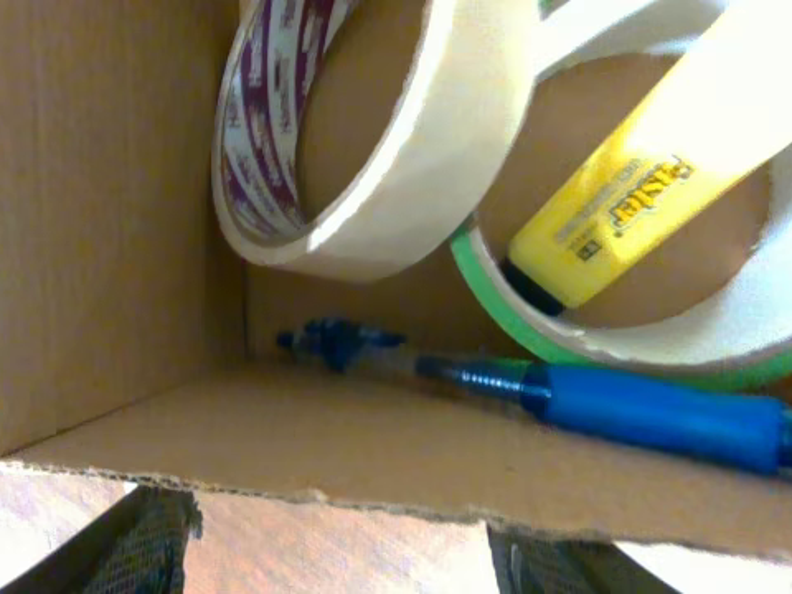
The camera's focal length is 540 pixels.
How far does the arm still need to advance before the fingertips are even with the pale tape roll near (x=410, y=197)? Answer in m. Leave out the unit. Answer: 0.025
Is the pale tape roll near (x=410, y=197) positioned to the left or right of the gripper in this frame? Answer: right
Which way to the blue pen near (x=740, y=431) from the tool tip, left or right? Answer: right
